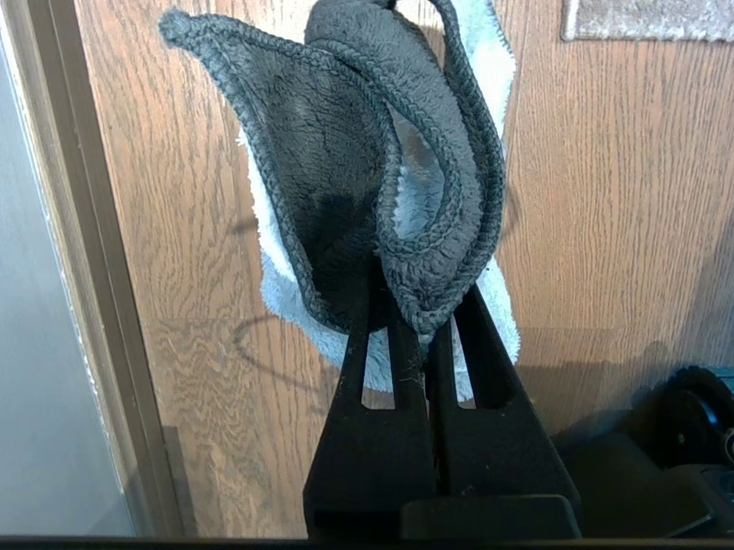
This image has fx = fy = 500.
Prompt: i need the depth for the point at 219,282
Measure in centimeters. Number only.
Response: 50.7

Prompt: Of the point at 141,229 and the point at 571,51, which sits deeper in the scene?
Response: point at 141,229

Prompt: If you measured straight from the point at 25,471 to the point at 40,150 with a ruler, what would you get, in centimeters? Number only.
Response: 25.1

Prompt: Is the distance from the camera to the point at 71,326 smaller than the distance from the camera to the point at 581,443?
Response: yes

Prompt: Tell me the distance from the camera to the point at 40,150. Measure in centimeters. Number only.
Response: 38.4

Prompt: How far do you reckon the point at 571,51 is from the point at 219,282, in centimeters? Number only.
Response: 38.5

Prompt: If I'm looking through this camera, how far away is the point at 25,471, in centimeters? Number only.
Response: 38.7

